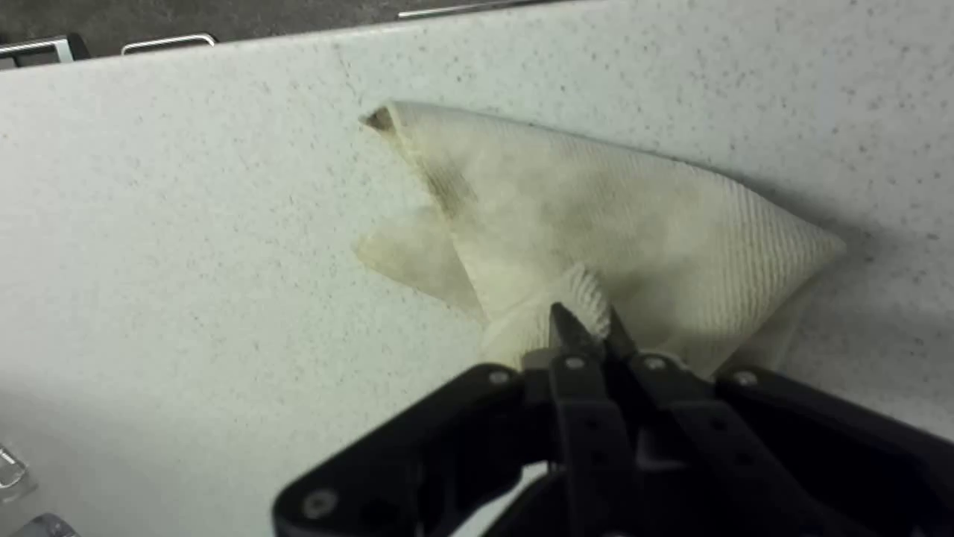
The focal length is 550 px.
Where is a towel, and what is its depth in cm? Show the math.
Position in the image: (575, 221)
Endpoints: (396, 218), (804, 305)
Size in the image = √((804 - 396)² + (305 - 218)²) = 417 px
Real size ≈ 17.9 cm
Depth = focal length · real size / size in the image = 550 · 17.9 / 417 = 23.6 cm
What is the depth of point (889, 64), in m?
0.174
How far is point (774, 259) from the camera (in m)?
0.193
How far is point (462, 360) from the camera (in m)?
0.294
